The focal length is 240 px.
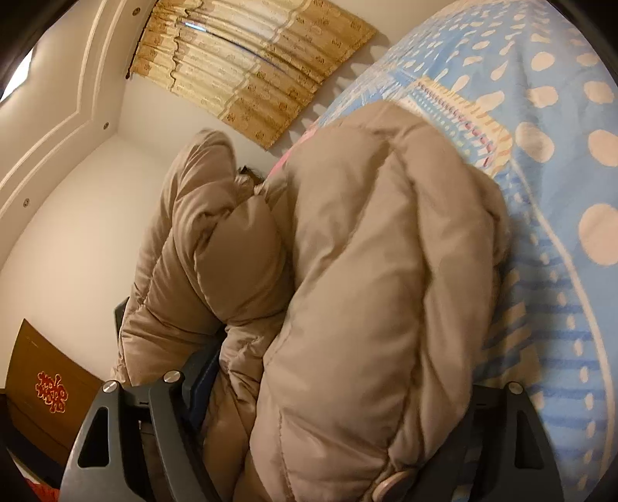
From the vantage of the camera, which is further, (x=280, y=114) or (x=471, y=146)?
(x=280, y=114)

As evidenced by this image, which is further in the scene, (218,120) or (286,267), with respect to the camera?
(218,120)

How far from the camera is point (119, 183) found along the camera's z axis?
5.840 feet

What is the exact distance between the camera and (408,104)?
237 millimetres

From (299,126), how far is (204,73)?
1.01 meters

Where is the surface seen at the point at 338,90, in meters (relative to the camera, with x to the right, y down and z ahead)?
(0.213, -1.331, 1.475)

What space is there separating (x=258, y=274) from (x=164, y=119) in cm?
272.7

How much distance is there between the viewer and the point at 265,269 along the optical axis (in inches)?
3.43

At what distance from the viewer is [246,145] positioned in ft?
6.57

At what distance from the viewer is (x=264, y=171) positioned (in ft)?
7.31

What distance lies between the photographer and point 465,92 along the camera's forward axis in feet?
0.47

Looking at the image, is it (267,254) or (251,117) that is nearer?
(267,254)

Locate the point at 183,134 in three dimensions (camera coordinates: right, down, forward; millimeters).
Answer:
(-1312, -1342, 1948)

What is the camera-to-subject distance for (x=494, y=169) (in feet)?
0.32

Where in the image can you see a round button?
[388, 485]

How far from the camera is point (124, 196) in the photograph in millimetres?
1782

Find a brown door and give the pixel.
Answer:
(46, 386)

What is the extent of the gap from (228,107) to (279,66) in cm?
58.6

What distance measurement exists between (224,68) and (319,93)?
825mm
